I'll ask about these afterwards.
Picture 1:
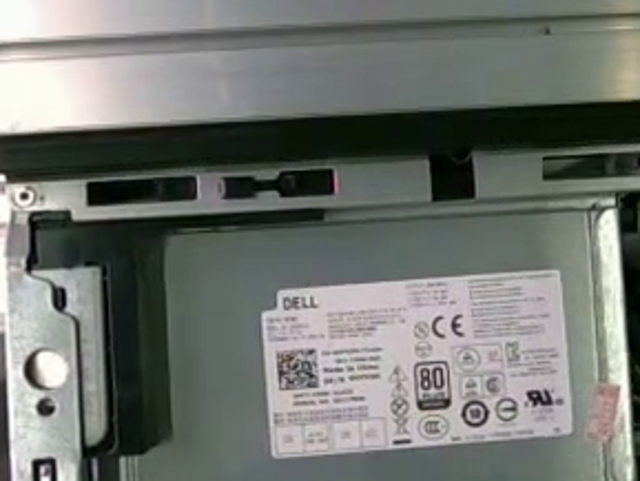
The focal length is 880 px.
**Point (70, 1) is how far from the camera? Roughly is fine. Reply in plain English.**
It's 39 cm away.

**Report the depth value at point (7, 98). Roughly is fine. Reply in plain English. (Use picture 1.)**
39 cm from the camera.

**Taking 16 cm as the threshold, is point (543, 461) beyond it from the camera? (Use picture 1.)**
Yes

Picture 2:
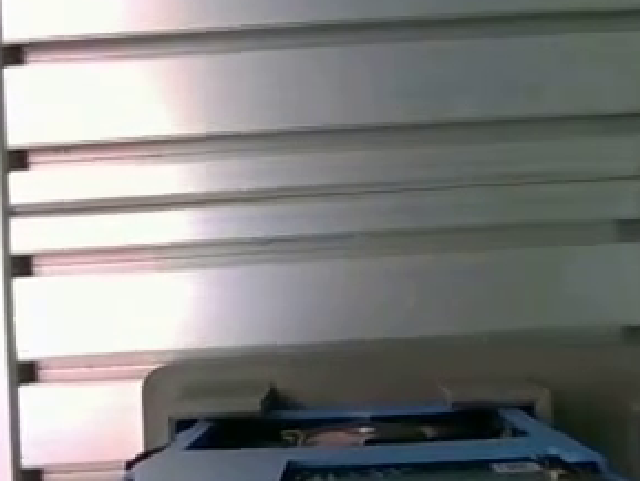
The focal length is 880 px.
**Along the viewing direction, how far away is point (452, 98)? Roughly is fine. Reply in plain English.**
Roughly 33 cm from the viewpoint.

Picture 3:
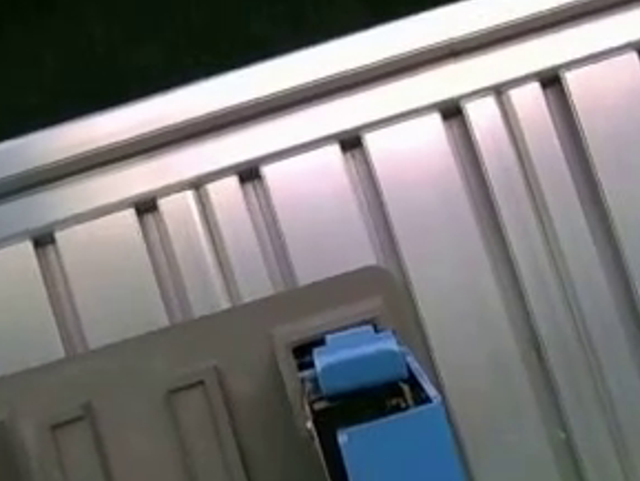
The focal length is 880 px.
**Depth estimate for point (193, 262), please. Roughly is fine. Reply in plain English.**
I'd estimate 32 cm.

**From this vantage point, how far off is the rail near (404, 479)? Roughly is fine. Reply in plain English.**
16 cm.

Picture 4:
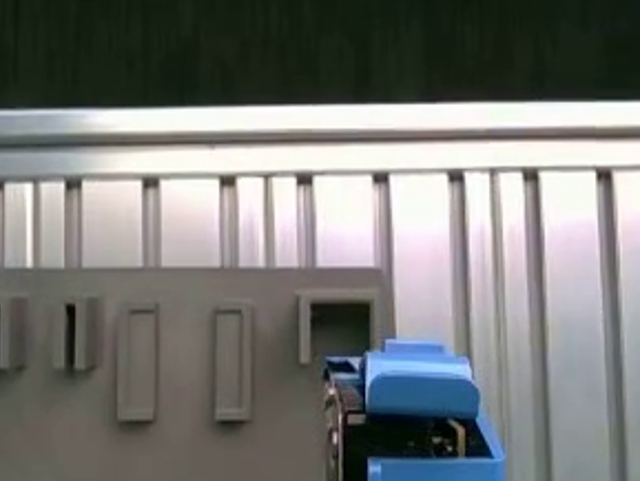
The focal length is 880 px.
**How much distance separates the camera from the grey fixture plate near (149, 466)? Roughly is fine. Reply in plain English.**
Close to 43 cm.

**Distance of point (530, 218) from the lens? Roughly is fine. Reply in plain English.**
Around 46 cm.

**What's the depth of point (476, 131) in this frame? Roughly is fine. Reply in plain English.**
It's about 46 cm away.

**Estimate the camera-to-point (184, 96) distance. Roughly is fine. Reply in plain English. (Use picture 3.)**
Depth: 33 cm.

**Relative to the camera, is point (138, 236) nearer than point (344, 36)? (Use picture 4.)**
Yes

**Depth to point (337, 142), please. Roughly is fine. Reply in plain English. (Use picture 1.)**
It's about 21 cm away.

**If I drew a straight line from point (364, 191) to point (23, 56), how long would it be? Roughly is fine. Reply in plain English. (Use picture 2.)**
14 cm or so.

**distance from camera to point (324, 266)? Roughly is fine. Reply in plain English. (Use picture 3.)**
It's 32 cm away.

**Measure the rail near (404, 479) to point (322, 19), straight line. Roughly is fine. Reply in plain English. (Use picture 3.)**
About 101 cm apart.

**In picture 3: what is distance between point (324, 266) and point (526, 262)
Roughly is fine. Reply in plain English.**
~8 cm

